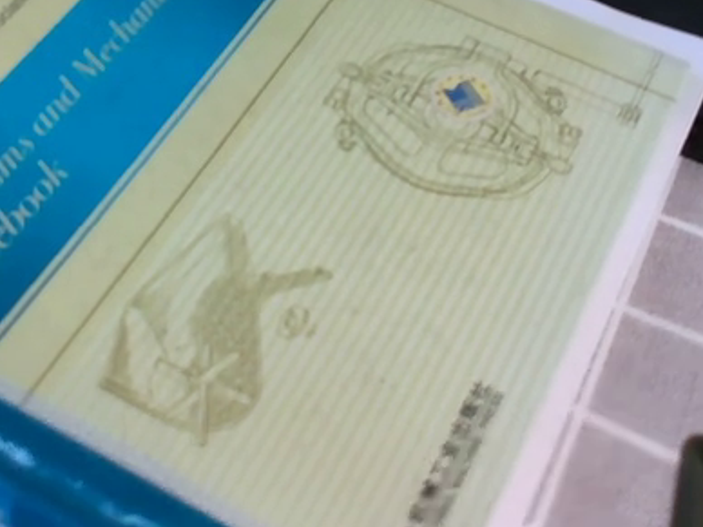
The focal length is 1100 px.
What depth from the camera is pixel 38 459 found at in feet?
0.77

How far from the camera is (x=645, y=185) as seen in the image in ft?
0.95

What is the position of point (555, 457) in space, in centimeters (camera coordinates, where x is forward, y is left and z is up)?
(31.5, -5.7, -5.4)

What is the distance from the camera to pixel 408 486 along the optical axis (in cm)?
24.0

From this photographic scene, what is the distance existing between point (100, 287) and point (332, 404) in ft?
0.20

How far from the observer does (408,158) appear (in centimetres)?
28.3

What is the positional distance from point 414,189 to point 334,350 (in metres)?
0.05

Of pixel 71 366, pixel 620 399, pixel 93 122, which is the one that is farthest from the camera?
pixel 620 399

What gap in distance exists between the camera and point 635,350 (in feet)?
1.10

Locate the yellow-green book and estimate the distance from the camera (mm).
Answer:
[288, 218], 270 mm

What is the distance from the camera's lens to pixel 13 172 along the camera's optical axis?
0.875 ft

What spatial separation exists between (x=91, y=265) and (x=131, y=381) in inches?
1.23

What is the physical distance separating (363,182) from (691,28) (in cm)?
12.9

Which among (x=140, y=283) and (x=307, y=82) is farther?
(x=307, y=82)

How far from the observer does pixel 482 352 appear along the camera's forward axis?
0.26 meters

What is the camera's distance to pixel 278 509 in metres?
0.23

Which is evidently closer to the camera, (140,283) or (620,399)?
(140,283)

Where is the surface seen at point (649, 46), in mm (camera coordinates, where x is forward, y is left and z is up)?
(317, -85, 62)
